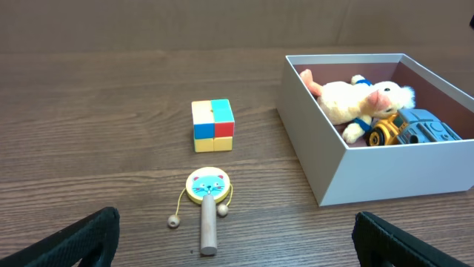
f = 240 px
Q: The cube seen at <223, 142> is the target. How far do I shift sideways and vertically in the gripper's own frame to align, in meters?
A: Left: 0.018 m / down: 0.074 m.
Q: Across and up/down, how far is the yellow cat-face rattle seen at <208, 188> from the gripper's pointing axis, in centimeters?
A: Left: 3.1 cm / down: 9.9 cm.
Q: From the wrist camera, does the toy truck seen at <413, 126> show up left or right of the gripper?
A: Right.
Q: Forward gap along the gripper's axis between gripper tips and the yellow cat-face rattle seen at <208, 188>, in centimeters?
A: 14.2 cm.
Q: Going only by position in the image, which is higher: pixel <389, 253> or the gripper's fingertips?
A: The gripper's fingertips.
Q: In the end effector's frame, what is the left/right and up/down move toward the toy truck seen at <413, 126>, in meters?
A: Right: 0.204 m / down: 0.040 m.
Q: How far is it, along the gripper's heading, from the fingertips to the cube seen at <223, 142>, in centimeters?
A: 20.5 cm.
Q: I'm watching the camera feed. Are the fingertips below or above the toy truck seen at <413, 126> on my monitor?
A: Below.
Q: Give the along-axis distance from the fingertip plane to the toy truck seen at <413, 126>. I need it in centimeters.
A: 18.1 cm.
